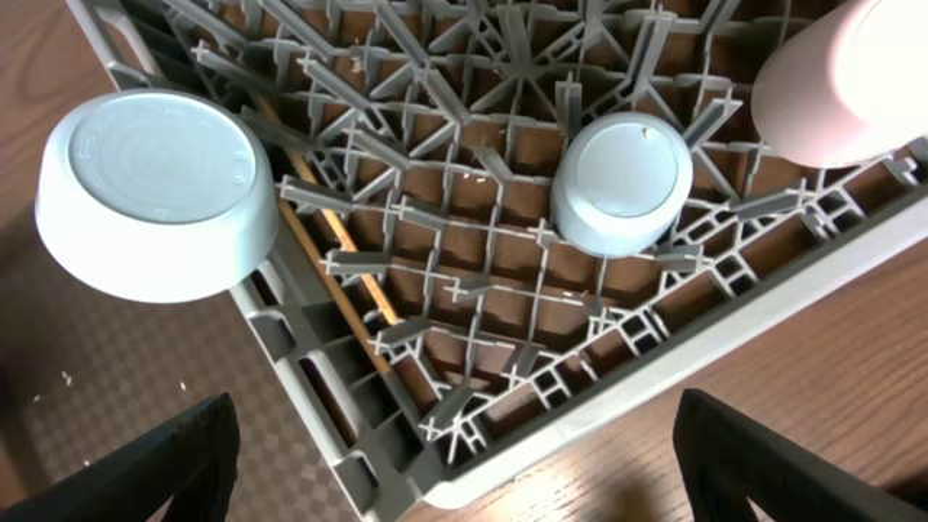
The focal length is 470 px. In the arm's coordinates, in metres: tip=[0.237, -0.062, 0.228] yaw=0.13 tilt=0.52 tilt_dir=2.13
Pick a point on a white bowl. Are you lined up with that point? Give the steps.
White bowl: pixel (155, 209)
Going straight down, the gripper lands at: (540, 324)
Gap right in the picture ≈ -0.169 m
Gap up in the picture ≈ 0.062 m
Picture right, in the arm's axes = (cos(yaw), sin(yaw)) = (cos(0.13), sin(0.13)) = (0.992, 0.130)
Picture up, in the arm's axes = (-sin(yaw), cos(yaw)) = (-0.130, 0.992)
Move = gap right * picture right + gap up * picture up = -0.169 * (0.992, 0.130) + 0.062 * (-0.130, 0.992) = (-0.176, 0.040) m
New position = tip + move = (0.237, -0.062) + (-0.176, 0.040) = (0.061, -0.022) m
Distance to move = sqrt((-0.176)^2 + 0.040^2) = 0.180 m
Lined up (within 0.02 m)? 0.180 >= 0.02, so no
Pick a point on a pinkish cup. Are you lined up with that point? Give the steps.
Pinkish cup: pixel (838, 100)
Going straight down, the gripper lands at: (540, 324)
Gap right in the picture ≈ 0.122 m
Gap up in the picture ≈ 0.100 m
Picture right, in the arm's axes = (cos(yaw), sin(yaw)) = (cos(0.13), sin(0.13)) = (0.992, 0.130)
Picture up, in the arm's axes = (-sin(yaw), cos(yaw)) = (-0.130, 0.992)
Move = gap right * picture right + gap up * picture up = 0.122 * (0.992, 0.130) + 0.100 * (-0.130, 0.992) = (0.108, 0.115) m
New position = tip + move = (0.237, -0.062) + (0.108, 0.115) = (0.345, 0.053) m
Distance to move = sqrt(0.108^2 + 0.115^2) = 0.158 m
Lined up (within 0.02 m)? 0.158 >= 0.02, so no
